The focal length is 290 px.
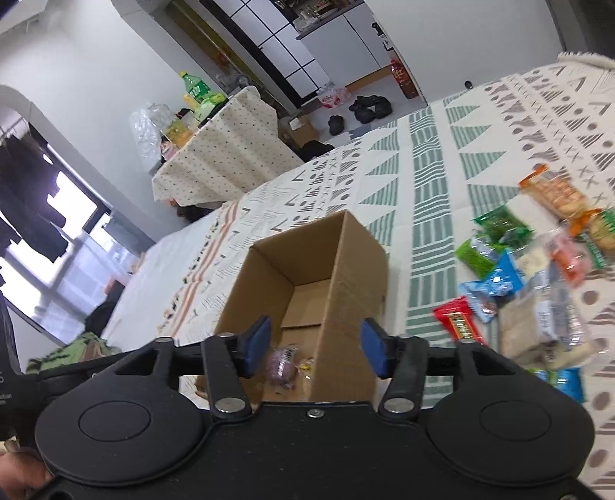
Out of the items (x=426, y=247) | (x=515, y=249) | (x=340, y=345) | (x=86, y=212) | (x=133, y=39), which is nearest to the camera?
(x=340, y=345)

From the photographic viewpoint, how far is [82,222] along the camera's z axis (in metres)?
2.182

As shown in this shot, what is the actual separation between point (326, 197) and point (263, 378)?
0.359 metres

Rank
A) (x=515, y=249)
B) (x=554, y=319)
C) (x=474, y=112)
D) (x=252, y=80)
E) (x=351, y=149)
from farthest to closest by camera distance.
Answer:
(x=252, y=80), (x=351, y=149), (x=474, y=112), (x=515, y=249), (x=554, y=319)

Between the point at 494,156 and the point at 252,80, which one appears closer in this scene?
the point at 494,156

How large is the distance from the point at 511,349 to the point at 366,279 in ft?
0.477

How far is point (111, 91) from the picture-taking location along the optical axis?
1330 mm

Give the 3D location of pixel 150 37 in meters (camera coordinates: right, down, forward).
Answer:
(-1.064, -1.379, 1.216)

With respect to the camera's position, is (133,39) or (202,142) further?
(133,39)

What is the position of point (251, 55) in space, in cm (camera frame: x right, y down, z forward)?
(-74.2, -226.5, 268.5)

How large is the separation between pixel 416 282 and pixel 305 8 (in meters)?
3.046

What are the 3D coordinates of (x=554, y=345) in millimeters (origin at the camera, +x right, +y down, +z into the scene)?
(165, 64, 139)

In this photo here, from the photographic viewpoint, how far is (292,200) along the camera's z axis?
2.142ft

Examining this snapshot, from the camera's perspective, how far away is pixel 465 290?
23.5cm

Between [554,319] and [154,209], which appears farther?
[154,209]

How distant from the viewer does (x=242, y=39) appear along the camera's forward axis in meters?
2.532

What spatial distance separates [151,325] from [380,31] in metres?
1.802

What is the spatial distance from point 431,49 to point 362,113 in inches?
28.55

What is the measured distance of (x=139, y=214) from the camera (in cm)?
158.1

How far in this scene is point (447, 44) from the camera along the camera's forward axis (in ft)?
3.360

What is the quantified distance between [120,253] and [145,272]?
170.2cm

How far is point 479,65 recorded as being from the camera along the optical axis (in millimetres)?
1049

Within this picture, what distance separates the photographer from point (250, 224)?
27.93 inches
